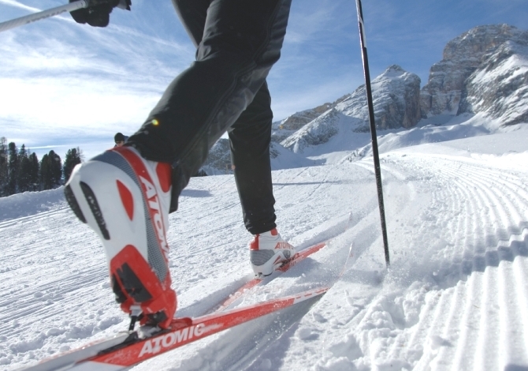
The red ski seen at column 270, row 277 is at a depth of 1.97 metres.
